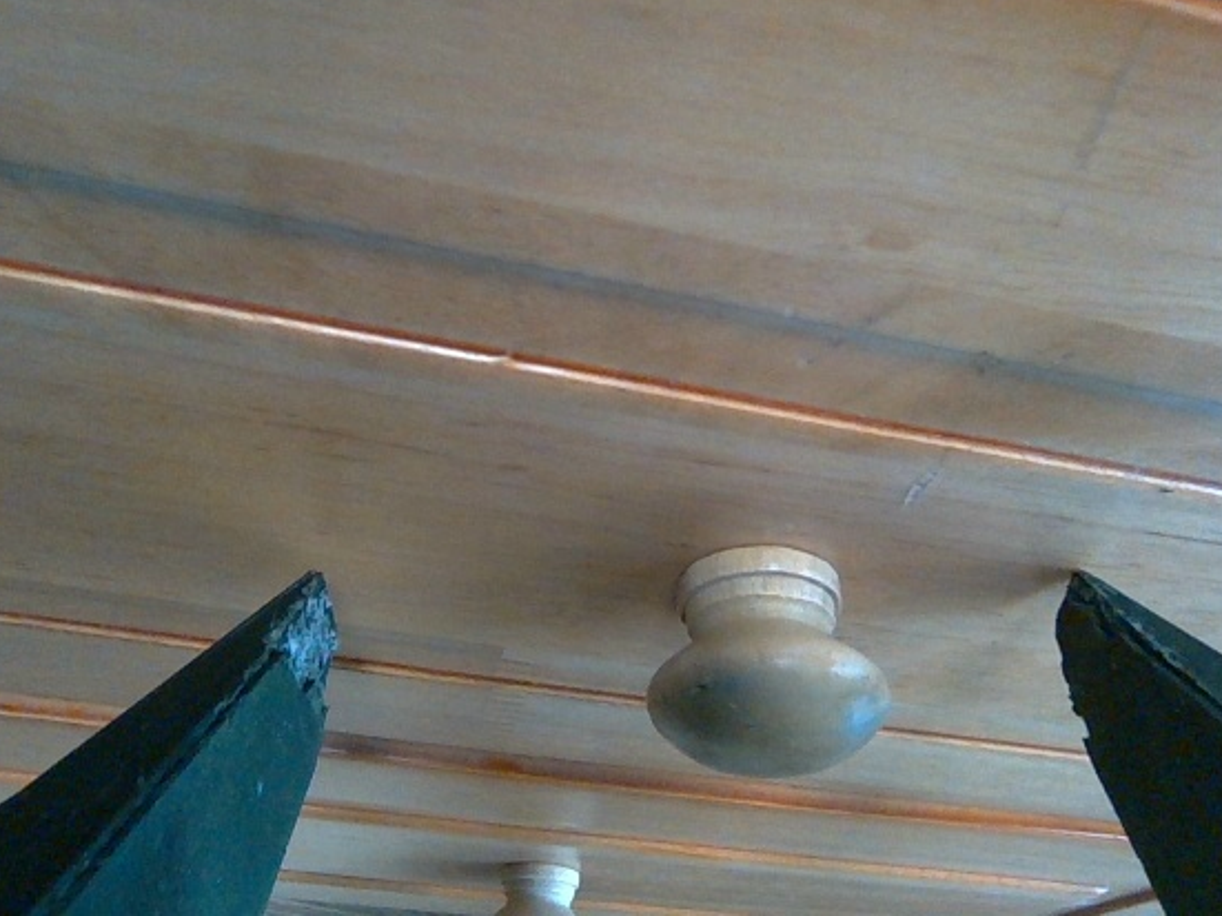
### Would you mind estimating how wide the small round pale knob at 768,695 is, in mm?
about 21 millimetres

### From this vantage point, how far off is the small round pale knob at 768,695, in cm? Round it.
about 9 centimetres

